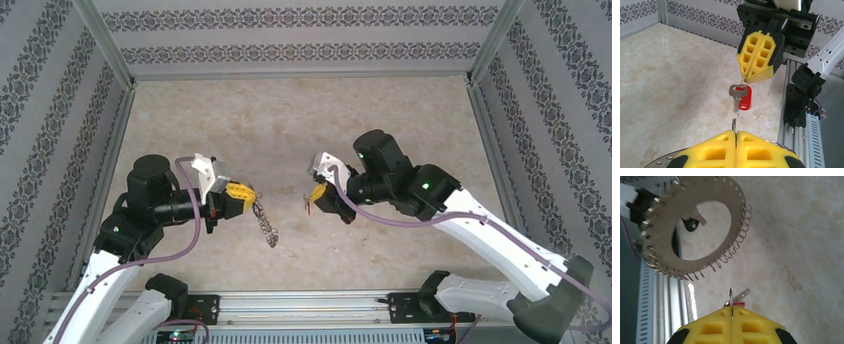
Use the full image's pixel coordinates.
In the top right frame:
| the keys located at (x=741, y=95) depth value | 202 mm |
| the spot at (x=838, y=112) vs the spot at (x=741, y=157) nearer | the spot at (x=741, y=157) |
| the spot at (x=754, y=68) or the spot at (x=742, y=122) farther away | the spot at (x=742, y=122) |
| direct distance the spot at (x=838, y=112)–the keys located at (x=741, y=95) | 526 mm |
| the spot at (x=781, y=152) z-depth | 67 mm |
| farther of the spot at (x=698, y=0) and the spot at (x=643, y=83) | the spot at (x=698, y=0) |
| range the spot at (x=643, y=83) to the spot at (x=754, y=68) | 438 mm |
